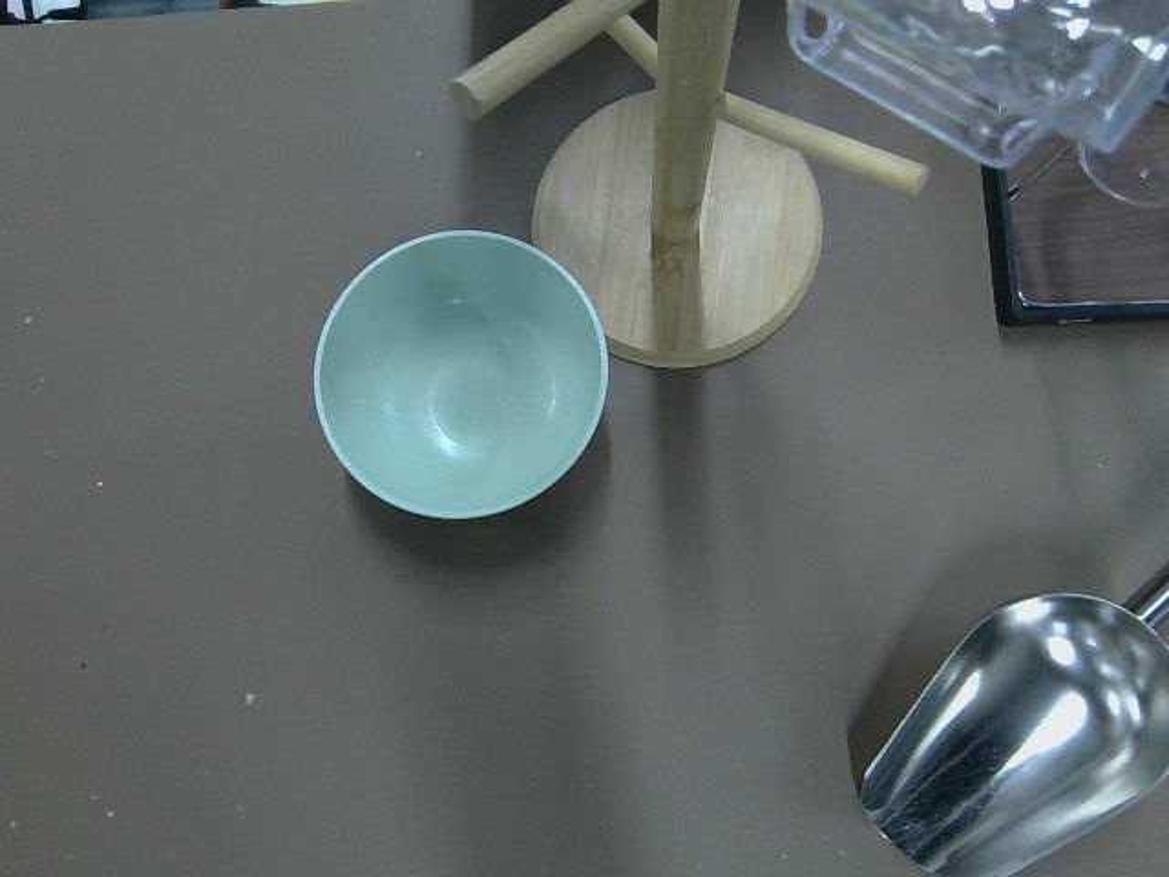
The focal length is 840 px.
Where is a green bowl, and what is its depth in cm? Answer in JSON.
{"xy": [461, 375], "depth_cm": 43.8}
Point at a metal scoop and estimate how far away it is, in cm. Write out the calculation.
Position in the image: (1036, 731)
Endpoints: (976, 626), (1093, 825)
Apparent span = sqrt((1093 - 976)^2 + (825 - 626)^2) = 231 px
Real span ≈ 10.0 cm
Distance from the camera = focal length * real span / apparent span = 840 * 10.0 / 231 = 36.4 cm
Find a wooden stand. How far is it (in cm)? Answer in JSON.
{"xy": [680, 200], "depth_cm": 38.5}
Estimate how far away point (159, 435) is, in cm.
45.0
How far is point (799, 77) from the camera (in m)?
0.47
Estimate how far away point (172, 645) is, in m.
0.43
